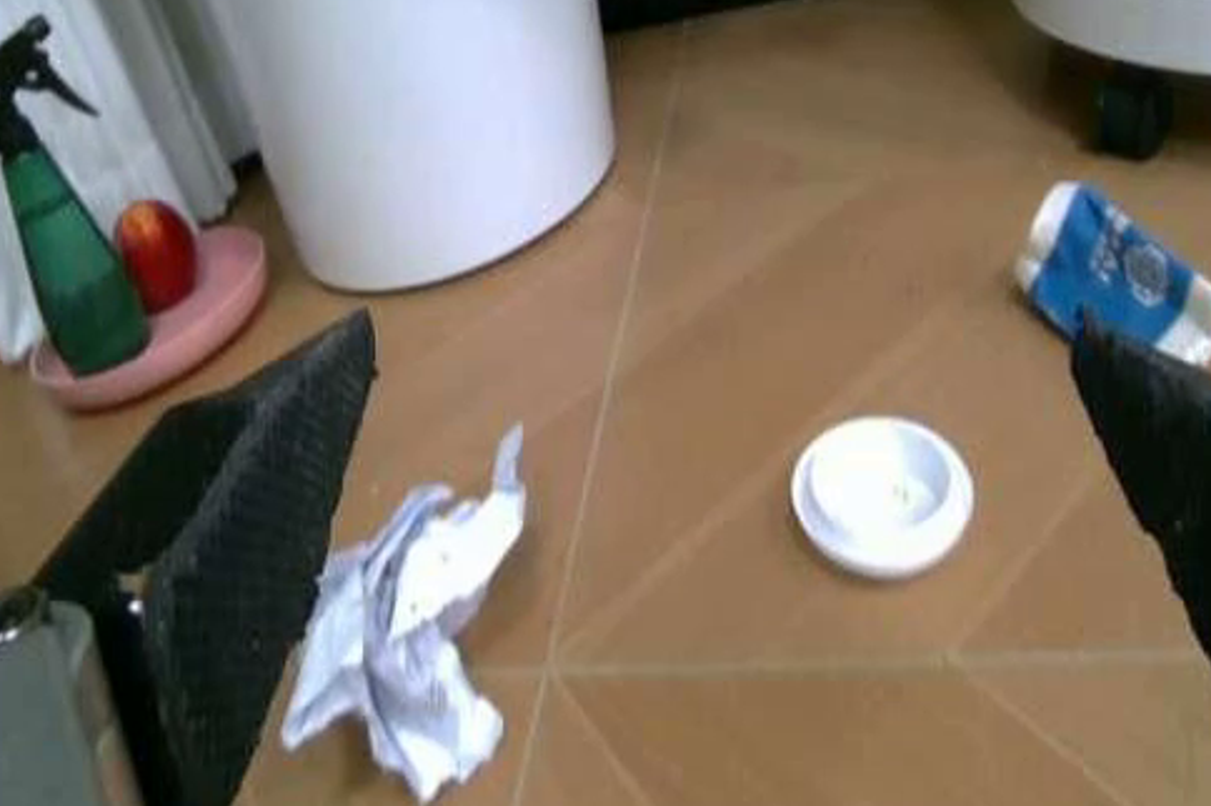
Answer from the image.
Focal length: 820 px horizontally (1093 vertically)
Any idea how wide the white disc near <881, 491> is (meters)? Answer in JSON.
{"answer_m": 0.098}
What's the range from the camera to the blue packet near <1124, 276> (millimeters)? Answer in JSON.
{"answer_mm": 498}
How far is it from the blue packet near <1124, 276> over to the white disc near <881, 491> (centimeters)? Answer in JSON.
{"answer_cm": 19.0}
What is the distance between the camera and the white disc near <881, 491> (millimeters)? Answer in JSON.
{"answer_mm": 465}
